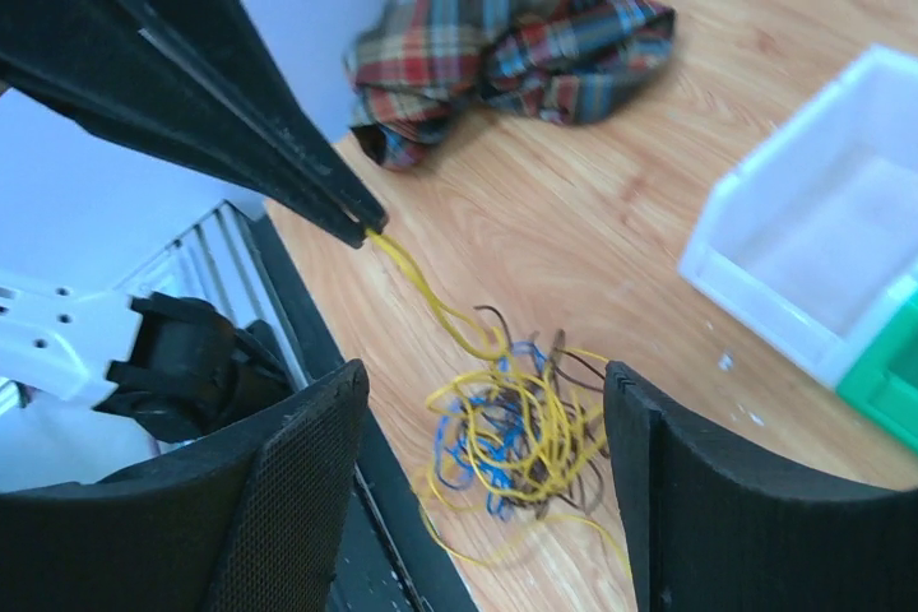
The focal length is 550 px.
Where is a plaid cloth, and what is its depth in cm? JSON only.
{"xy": [552, 60], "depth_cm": 49.2}
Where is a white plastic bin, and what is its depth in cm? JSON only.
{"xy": [905, 156], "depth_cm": 37.1}
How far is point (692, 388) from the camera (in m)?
0.36
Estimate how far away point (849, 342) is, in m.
0.29
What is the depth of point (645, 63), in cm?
47.5
